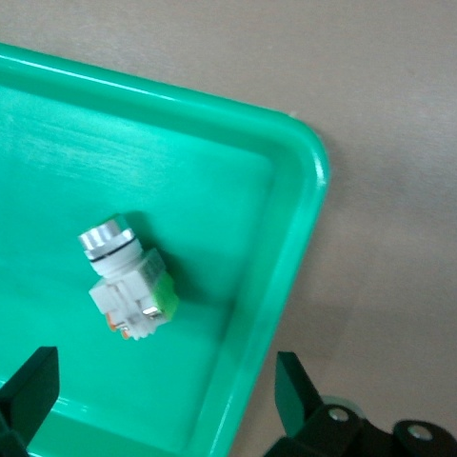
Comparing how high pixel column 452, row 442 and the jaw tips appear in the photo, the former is lower.
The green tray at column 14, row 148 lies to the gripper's left.
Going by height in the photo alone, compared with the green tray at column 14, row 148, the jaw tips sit lower.
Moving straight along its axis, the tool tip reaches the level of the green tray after 2.0 inches.
